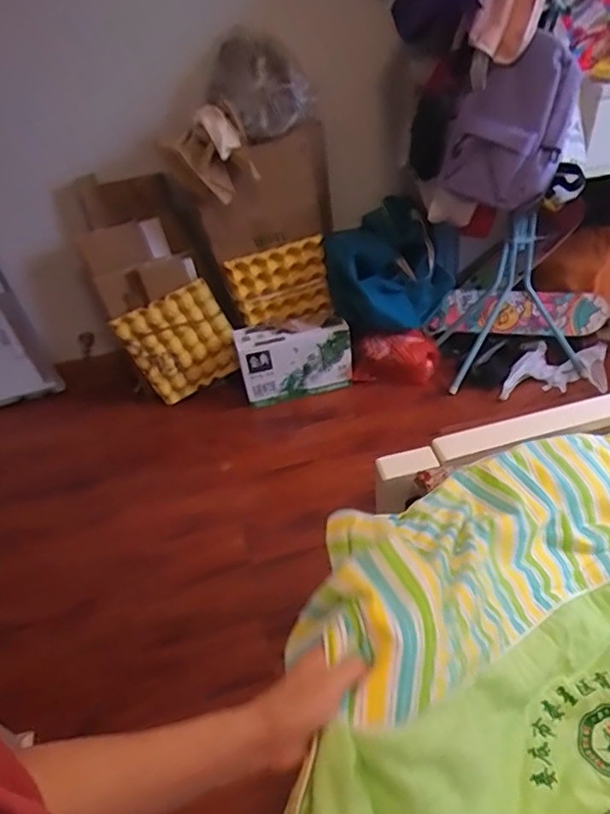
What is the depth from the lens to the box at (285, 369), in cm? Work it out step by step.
Opposite edges: (239, 364), (352, 364)
Actual size parallel to the image plane ~ 33.6 cm
Size in the image = 352 - 239 = 113 px
Focal length ~ 570 px
Depth = focal length * actual size / size in the image = 570 * 33.6 / 113 = 169.5 cm
